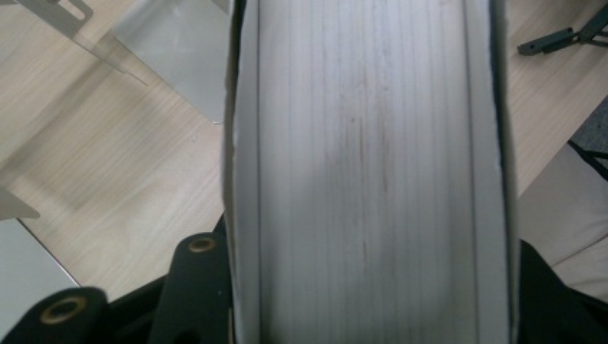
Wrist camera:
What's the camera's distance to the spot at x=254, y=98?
Depth: 6.4 centimetres.

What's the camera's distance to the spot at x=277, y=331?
Depth: 6.4 centimetres.

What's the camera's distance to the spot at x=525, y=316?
Depth: 5.8 centimetres.

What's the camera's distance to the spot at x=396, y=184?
Depth: 6.1 centimetres.

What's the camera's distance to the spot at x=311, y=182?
Depth: 6.2 centimetres.

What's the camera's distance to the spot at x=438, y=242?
Depth: 6.0 centimetres.

